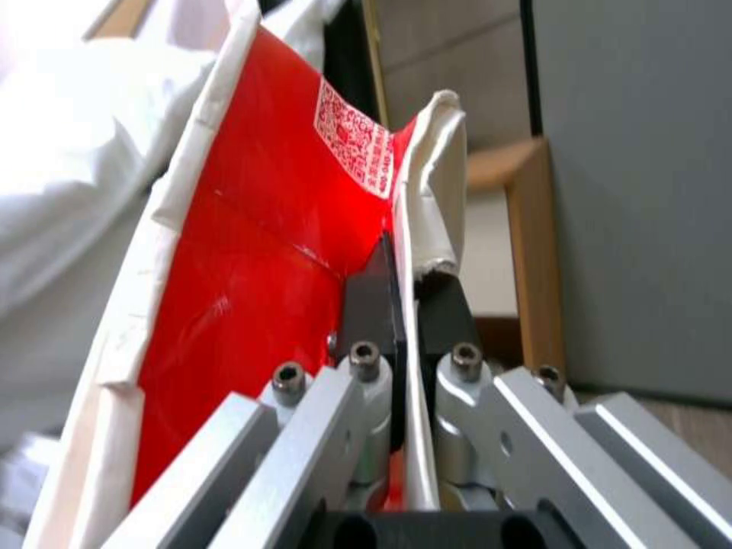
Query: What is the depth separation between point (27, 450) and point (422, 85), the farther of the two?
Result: 50.2 cm
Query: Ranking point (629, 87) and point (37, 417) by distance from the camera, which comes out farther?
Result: point (629, 87)
